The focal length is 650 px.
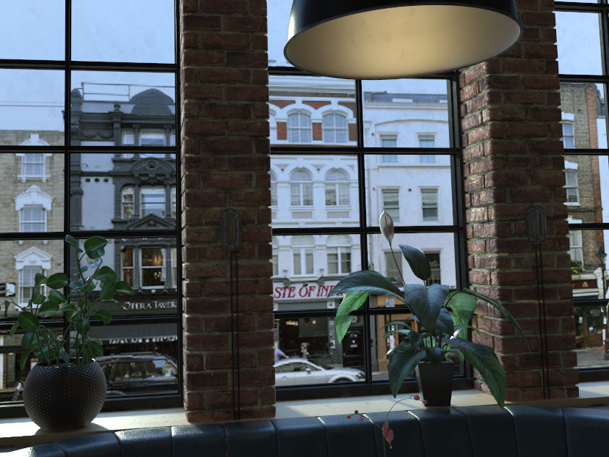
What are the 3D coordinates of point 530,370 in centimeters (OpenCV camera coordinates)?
(88, 55, 261)

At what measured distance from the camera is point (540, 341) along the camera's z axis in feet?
8.61

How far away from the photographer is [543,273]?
2632 mm

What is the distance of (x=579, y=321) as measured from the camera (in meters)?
2.99

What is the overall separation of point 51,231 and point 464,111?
1.79 metres

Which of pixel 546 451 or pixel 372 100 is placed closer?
pixel 546 451

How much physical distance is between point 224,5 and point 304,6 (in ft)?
3.74

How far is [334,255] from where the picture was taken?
274 cm

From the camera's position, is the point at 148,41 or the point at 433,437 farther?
the point at 148,41

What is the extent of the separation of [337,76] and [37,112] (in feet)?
4.56

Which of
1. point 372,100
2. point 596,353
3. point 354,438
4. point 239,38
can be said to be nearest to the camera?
point 354,438

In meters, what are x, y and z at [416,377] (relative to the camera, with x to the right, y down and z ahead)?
(0.47, 0.63, 2.80)

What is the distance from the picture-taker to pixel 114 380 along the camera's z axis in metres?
2.51

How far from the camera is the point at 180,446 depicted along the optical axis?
6.94ft

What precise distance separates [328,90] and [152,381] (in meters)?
1.40

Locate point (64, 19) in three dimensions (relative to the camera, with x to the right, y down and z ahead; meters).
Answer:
(-0.97, -0.84, 2.52)

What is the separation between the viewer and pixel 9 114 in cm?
246

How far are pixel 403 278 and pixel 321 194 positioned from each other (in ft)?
1.65

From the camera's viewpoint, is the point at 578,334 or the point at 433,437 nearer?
the point at 433,437

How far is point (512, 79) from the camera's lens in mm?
2644

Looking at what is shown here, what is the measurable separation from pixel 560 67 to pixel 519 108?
0.56 m

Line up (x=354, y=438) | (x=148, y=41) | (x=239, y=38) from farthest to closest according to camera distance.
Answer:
(x=148, y=41)
(x=239, y=38)
(x=354, y=438)

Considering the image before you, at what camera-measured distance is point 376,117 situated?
2.81 m
